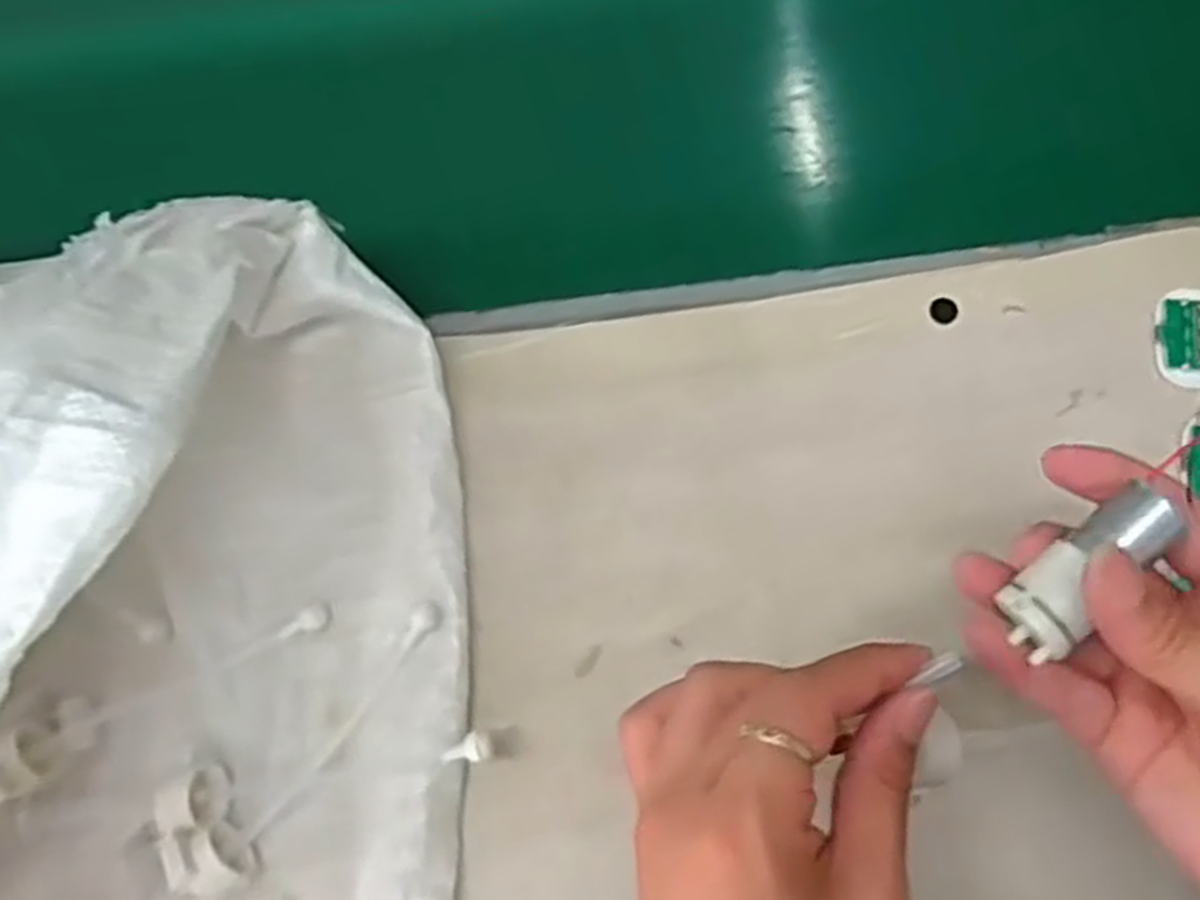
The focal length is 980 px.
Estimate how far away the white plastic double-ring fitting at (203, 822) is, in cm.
39.7
